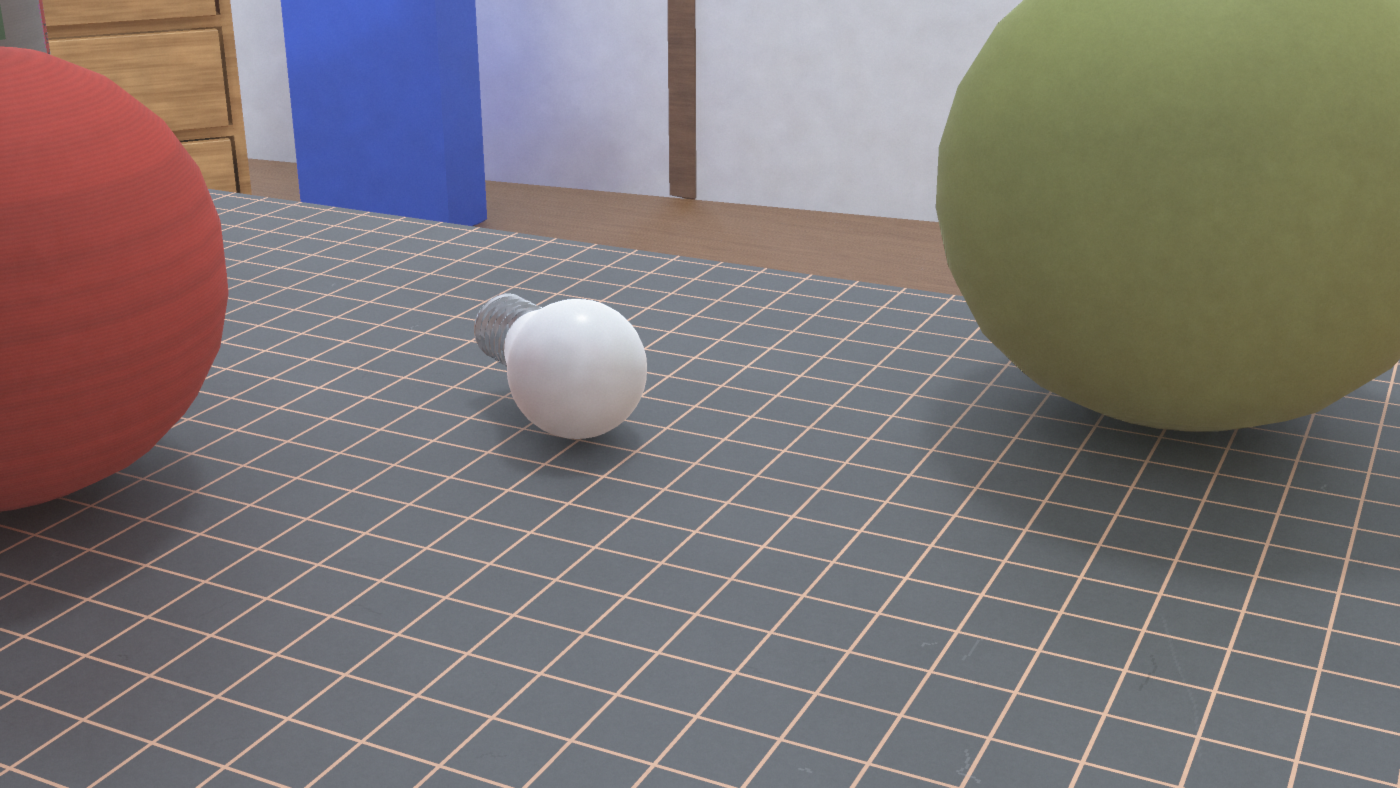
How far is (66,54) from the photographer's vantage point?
1764mm

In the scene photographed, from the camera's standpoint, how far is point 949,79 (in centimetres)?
282.2

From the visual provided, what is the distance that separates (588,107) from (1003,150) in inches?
114.33

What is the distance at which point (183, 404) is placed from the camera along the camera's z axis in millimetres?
234

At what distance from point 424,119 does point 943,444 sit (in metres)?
2.616

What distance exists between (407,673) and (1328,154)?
0.140 m

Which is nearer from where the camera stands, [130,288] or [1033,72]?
[130,288]

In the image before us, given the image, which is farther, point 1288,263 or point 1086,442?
point 1086,442

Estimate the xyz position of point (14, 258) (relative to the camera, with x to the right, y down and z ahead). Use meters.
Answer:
(-0.087, -0.017, 0.202)

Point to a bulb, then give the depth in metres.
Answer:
[565,362], 0.246 metres

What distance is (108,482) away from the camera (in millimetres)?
245

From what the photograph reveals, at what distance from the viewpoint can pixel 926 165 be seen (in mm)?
2891

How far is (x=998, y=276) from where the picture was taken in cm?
24.3

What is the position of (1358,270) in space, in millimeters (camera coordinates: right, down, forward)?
(92, -17, 222)

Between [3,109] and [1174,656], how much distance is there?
16.5 centimetres

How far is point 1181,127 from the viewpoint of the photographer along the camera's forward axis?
0.219m

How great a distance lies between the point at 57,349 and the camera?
0.207 m

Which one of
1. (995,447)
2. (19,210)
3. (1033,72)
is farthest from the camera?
(995,447)
